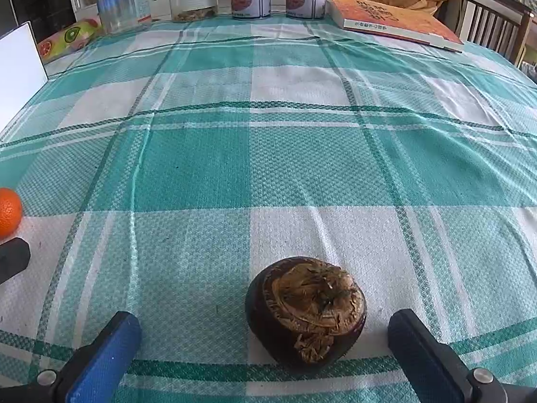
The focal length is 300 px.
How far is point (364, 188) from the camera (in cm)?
15.4
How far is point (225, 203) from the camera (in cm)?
14.8
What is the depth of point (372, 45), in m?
0.30
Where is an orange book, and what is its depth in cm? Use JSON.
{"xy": [354, 14], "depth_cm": 33.0}
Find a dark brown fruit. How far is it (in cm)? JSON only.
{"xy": [306, 308], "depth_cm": 9.2}
